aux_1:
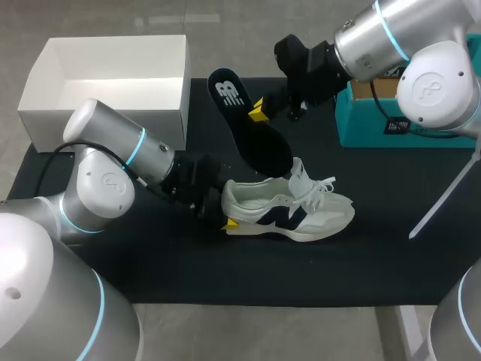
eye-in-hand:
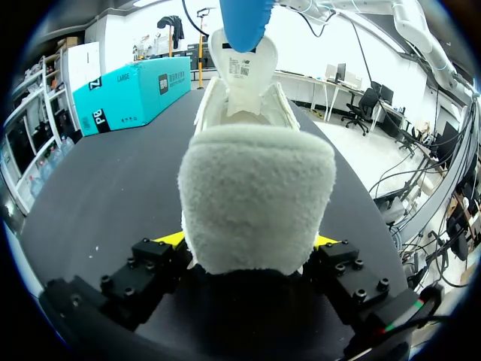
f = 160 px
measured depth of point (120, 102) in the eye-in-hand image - 25.2 cm
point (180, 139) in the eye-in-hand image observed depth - 25.8 cm
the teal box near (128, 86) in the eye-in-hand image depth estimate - 23.2 cm
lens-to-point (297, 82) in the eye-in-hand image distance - 272.6 cm
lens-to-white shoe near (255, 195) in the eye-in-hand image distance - 5.2 cm
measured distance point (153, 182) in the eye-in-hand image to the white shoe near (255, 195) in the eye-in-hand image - 17.4 cm
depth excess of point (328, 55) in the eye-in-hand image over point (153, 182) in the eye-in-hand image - 207.3 cm
